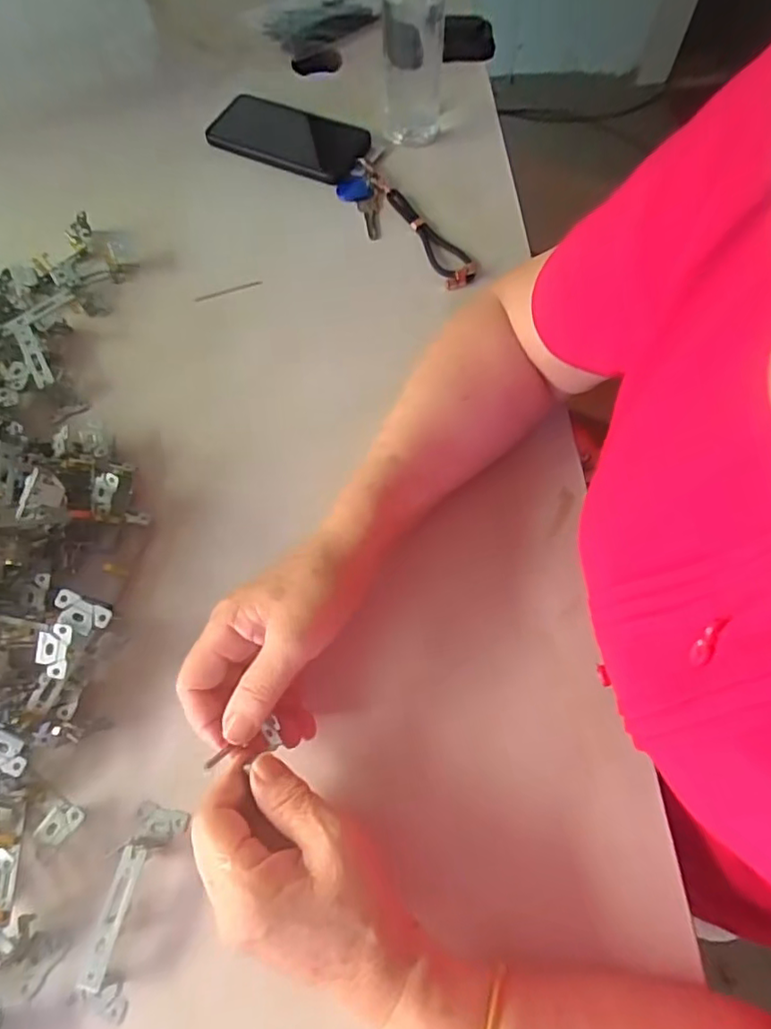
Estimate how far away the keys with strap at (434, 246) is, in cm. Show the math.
Edge pixels: (356, 159), (463, 288)
Physical span: about 16.0 cm
Span in the image = sqrt((463 - 356)^2 + (288 - 159)^2) = 168 px
Focal length: about 570 px
Distance = focal length * physical span / span in the image = 570 * 16.0 / 168 = 54.3 cm
